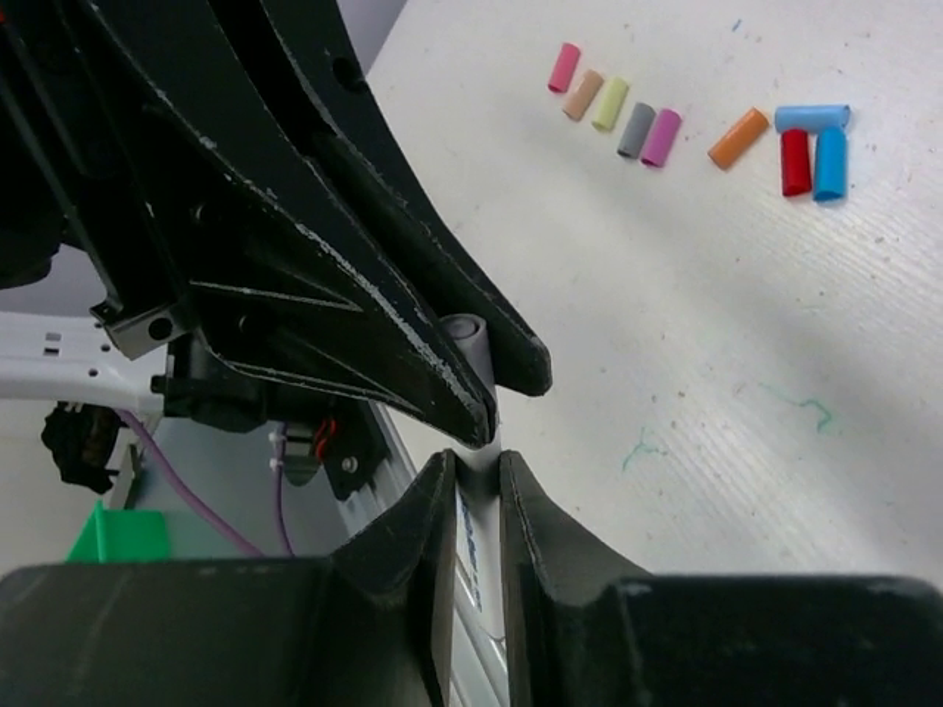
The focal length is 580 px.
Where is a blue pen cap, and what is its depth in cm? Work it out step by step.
Position in the image: (830, 184)
Edges: (830, 128), (830, 201)
Size in the image = 201 - 128 = 73 px
Actual size ≈ 3.4 cm
Depth = focal length × actual size / size in the image = 580 × 3.4 / 73 = 27.0 cm
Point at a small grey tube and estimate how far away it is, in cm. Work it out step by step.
Position in the image: (643, 114)
Edges: (626, 156), (647, 105)
Size in the image = √((647 - 626)² + (156 - 105)²) = 55 px
Actual size ≈ 3.1 cm
Depth = focal length × actual size / size in the image = 580 × 3.1 / 55 = 32.7 cm
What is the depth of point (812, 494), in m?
0.252
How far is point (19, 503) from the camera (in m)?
1.589
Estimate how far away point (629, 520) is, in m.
0.311
